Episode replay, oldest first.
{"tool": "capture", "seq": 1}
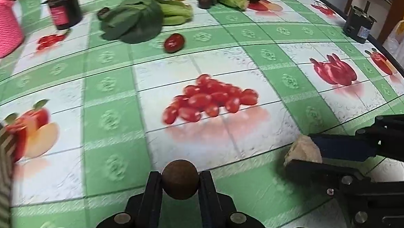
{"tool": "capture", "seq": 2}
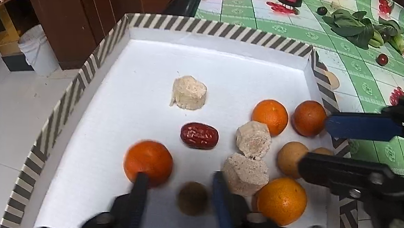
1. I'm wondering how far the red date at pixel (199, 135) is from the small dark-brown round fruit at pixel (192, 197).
4.5 cm
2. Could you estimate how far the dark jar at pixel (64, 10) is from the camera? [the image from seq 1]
28.3 cm
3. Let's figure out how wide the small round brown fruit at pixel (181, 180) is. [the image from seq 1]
2.1 cm
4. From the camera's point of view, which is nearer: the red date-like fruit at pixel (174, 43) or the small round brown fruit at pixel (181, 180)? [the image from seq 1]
the small round brown fruit
